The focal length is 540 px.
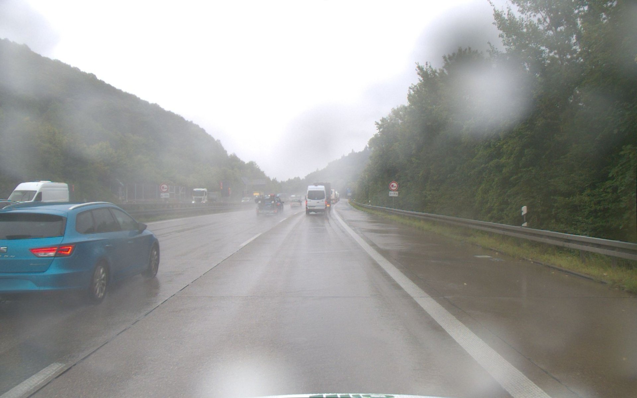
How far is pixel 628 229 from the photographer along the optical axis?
18.0 m

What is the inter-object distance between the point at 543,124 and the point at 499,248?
8266 mm

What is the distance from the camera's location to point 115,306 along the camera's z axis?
293 inches

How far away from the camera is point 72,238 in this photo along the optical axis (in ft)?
22.5

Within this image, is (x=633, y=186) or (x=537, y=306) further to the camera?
(x=633, y=186)

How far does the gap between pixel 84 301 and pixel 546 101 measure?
19842 millimetres

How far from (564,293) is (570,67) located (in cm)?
1343

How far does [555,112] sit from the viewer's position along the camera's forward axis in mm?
21829

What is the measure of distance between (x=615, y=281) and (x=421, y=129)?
30918 mm

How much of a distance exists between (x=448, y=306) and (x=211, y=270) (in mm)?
5464

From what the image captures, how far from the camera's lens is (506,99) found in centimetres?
2749

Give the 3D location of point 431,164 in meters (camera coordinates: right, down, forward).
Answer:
(9.11, -2.53, 45.49)

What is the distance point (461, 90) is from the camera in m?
34.5

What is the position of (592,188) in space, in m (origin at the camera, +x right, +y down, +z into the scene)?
(9.67, -0.26, 19.31)

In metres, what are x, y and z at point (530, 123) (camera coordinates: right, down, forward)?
(8.72, -2.92, 22.64)

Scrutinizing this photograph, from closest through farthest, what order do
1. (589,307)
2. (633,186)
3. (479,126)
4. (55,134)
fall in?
(589,307), (633,186), (479,126), (55,134)

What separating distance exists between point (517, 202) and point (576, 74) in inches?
261

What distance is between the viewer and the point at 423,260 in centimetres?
4392

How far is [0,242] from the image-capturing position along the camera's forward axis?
17.9 ft

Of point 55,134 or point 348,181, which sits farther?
point 55,134

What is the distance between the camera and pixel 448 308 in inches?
290

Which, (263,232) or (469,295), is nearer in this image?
(469,295)

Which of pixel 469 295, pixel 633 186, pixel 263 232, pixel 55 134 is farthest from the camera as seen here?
pixel 55 134
